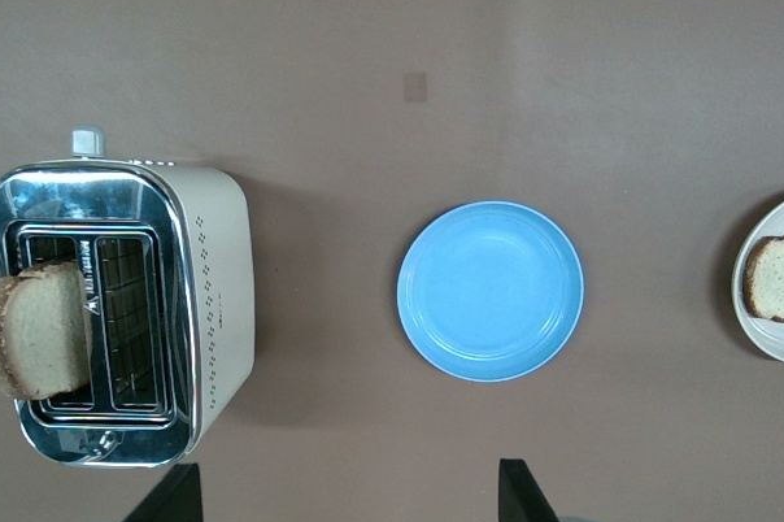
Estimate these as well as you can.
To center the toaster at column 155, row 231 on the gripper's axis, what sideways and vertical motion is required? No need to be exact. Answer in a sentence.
Move the gripper 160 mm left and 81 mm up.
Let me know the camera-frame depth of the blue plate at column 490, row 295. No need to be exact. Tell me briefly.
553 mm.
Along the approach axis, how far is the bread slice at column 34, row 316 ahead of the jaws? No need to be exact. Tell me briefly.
Something like 199 mm.
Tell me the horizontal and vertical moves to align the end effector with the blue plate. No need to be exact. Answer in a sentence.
Slide 124 mm right and 13 mm up.
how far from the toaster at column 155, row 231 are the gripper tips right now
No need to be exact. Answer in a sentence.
The toaster is 279 mm away.
